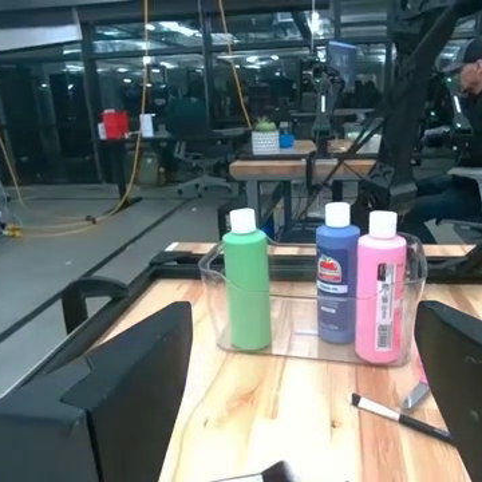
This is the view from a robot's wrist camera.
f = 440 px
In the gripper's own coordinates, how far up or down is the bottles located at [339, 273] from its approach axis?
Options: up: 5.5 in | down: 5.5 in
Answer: down: 5.5 in
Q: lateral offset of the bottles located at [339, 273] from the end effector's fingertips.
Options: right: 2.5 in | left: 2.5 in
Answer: right: 2.5 in
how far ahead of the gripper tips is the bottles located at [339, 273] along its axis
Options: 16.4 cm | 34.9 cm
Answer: 34.9 cm
